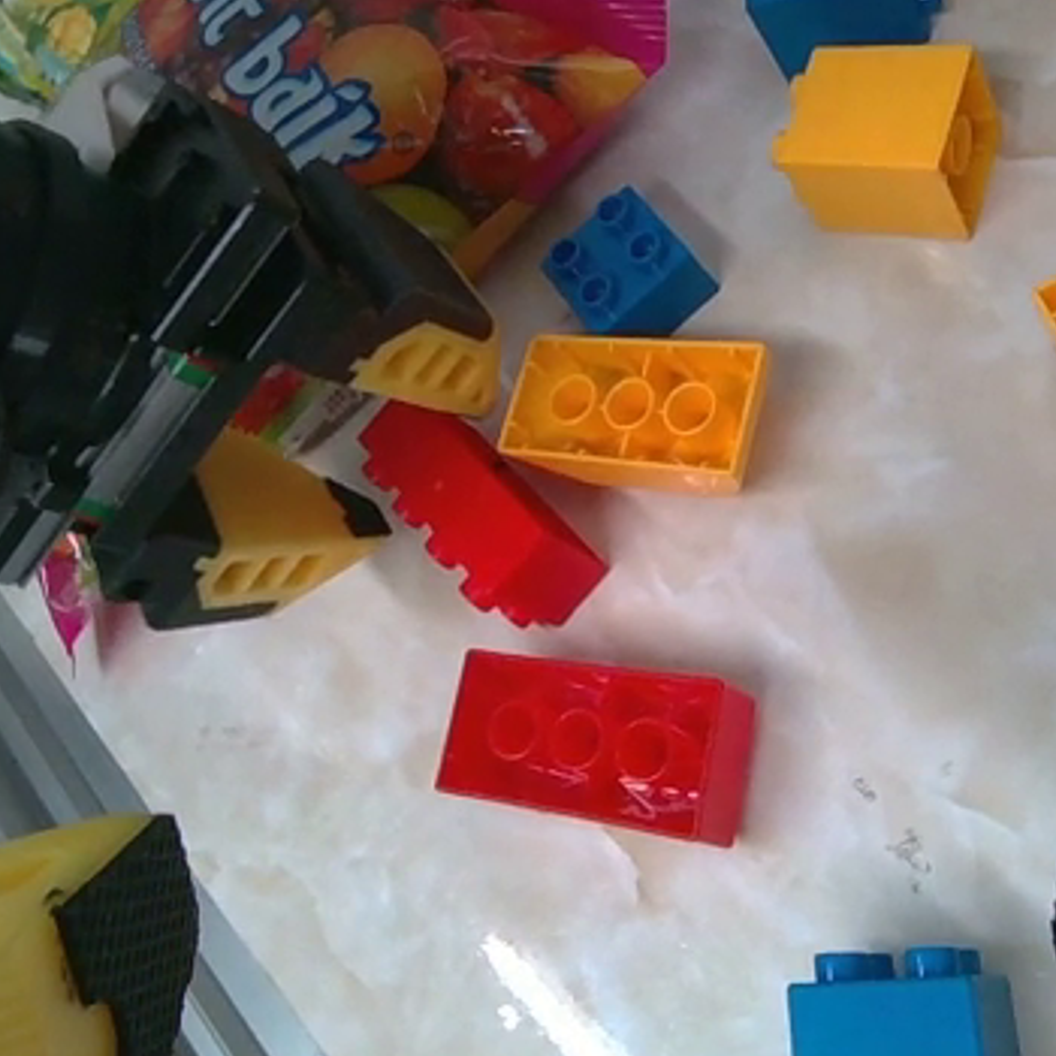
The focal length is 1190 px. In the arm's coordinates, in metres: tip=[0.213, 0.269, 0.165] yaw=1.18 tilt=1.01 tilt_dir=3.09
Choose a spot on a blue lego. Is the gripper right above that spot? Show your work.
Blue lego: pixel (906, 1048)
Going straight down, the gripper lands at: (1023, 961)
Error right in the picture ≈ -0.015 m
Error up in the picture ≈ -0.014 m
Picture right, in the arm's axes = (cos(yaw), sin(yaw)) = (cos(1.18), sin(1.18)) = (0.381, 0.925)
Picture up, in the arm's axes = (-sin(yaw), cos(yaw)) = (-0.925, 0.381)
Move = error right × picture right + error up × picture up = -0.015 × (0.381, 0.925) + (-0.014) × (-0.925, 0.381) = (0.007, -0.019) m
Goal = tip + move = (0.213, 0.269) + (0.007, -0.019) = (0.220, 0.250) m
Length of the move = √(0.007² + (-0.019)²) = 0.02025 m
Lined up (within 0.02 m)? 0.02025 ≥ 0.02, so no
